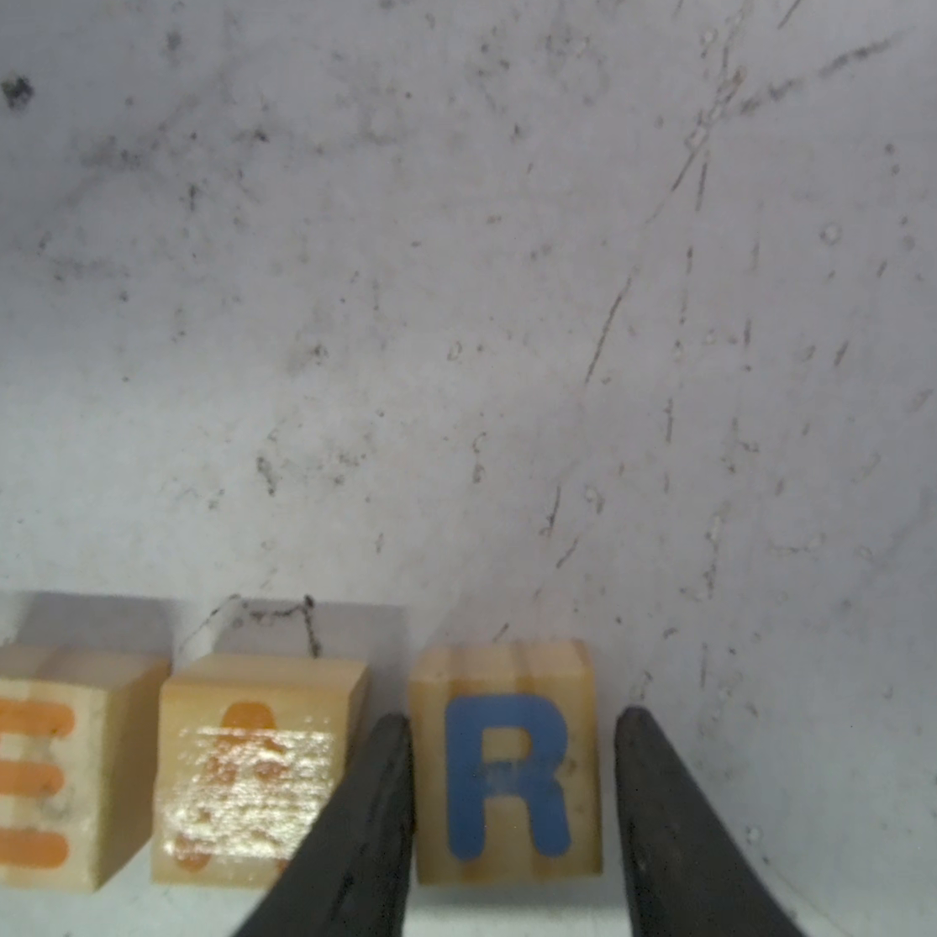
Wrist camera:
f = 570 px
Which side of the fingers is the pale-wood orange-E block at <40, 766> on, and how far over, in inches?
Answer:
About 2.9 in left.
